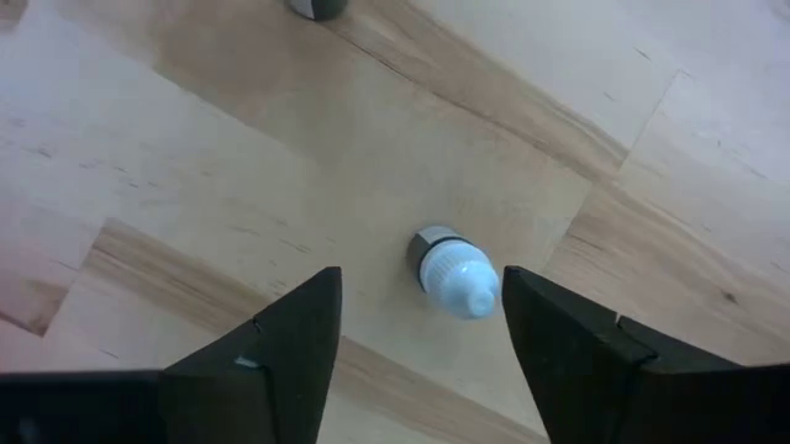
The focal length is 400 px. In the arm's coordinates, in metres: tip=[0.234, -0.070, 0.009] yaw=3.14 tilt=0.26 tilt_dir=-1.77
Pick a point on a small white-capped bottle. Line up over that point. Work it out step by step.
Small white-capped bottle: pixel (452, 270)
Where the gripper would land: (433, 291)
Gap right in the image: about 0.003 m
Gap up in the image: about 0.008 m
Image right, in the arm's axes = (cos(yaw), sin(yaw)) = (cos(3.14), sin(3.14)) = (-1.000, 0.002)
Image up, in the arm's axes = (-sin(yaw), cos(yaw)) = (-0.002, -1.000)
Move = gap right * image right + gap up * image up = 0.003 * (-1.000, 0.002) + 0.008 * (-0.002, -1.000) = (-0.003, -0.008) m
New position = tip + move = (0.234, -0.070) + (-0.003, -0.008) = (0.231, -0.078) m
Length of the move = sqrt((-0.003)^2 + (-0.008)^2) = 0.009 m
Already lined up (within 0.02 m)? 0.009 < 0.02, so yes
